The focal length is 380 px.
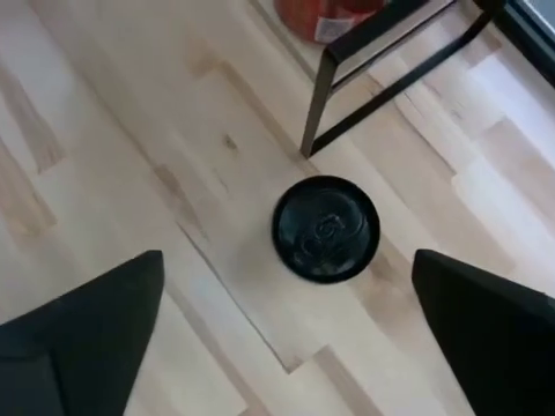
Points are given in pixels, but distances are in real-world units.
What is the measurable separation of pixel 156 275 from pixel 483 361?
0.08m

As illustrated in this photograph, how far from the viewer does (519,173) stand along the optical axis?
1.150 feet

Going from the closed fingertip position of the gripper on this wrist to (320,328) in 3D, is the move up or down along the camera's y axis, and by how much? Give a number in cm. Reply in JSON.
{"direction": "down", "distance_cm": 8.8}

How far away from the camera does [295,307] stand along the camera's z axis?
1.094 ft

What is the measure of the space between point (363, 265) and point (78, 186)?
28.1cm

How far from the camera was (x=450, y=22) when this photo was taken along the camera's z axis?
366 mm

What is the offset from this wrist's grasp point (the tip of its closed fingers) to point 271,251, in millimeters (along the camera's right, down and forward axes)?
(-12, 21, 229)

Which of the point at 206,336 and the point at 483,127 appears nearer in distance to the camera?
the point at 206,336

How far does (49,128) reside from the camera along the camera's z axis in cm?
34.8

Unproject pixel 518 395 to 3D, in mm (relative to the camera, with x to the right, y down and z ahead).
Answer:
(46, 36, 73)

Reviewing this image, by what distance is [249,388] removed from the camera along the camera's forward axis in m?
0.33

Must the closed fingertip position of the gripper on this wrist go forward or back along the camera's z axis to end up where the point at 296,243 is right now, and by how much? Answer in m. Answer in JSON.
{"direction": "forward", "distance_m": 0.077}

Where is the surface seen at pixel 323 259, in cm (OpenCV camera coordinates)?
(2.2, 2.5, 18.6)

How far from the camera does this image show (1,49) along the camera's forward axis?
35.6 centimetres

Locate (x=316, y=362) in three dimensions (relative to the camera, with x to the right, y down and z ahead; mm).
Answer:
(33, 134, 328)

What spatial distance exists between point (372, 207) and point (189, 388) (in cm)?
24.1

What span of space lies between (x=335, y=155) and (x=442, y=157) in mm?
98

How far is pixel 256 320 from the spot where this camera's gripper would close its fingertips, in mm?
238

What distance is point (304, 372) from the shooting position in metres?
0.33

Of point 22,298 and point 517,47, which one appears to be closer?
point 22,298

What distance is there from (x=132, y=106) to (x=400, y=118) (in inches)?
10.00

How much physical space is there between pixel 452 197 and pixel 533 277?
0.324 ft

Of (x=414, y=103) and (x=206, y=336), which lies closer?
(x=206, y=336)

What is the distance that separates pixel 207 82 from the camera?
14.02 inches

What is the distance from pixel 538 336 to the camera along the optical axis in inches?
2.67
